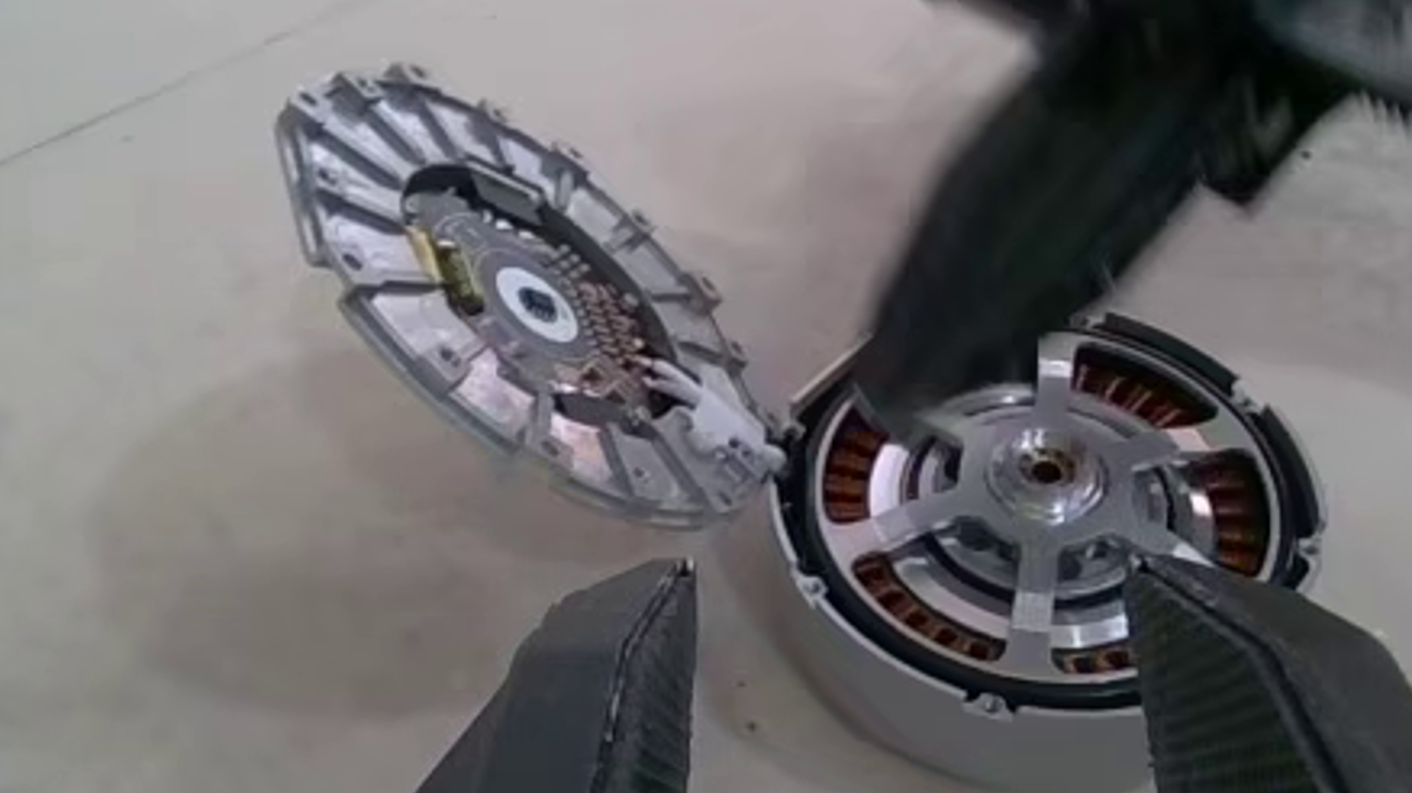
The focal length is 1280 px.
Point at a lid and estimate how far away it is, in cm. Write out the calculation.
Location: (501, 282)
Edge pixels: (307, 91), (740, 505)
Size in pixels = sqrt((740 - 307)**2 + (505 - 91)**2) = 599 px
Real size ~ 8.0 cm
Distance = focal length * real size / size in pixels = 1280 * 8.0 / 599 = 17.1 cm
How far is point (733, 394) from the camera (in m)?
0.191
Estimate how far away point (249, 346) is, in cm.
23.2
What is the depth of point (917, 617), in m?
0.187
